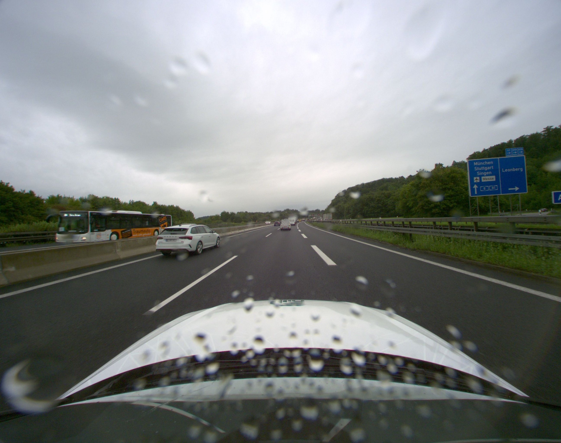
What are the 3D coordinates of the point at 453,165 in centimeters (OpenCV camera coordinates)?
(3343, -1069, 4137)

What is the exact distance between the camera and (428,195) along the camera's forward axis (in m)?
41.8

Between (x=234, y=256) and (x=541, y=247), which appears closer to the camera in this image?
(x=541, y=247)

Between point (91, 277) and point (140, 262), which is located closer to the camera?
point (91, 277)

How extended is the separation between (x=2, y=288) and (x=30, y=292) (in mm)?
1302

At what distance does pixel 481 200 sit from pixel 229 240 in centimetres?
5688

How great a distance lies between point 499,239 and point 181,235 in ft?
38.3

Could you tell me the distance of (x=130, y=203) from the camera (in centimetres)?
7284

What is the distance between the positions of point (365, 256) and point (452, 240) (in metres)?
3.62

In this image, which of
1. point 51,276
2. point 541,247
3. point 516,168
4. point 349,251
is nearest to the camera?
point 541,247

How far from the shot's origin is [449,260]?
792 centimetres

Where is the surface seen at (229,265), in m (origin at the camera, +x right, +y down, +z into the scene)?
(-1.97, 1.58, 7.52)

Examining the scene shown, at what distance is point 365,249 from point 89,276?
36.1 feet

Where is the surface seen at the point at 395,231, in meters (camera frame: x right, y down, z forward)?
(7.62, 0.79, 14.34)

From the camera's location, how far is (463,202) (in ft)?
130

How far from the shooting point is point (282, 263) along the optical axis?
7527mm

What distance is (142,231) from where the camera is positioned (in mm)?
22635

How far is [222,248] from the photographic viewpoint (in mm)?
12333

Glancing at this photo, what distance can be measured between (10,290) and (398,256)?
39.3 ft

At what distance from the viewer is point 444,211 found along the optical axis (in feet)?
135

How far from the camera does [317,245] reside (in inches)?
517

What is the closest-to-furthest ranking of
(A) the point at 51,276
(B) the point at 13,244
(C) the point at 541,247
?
1. (C) the point at 541,247
2. (A) the point at 51,276
3. (B) the point at 13,244

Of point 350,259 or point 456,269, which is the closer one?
point 456,269
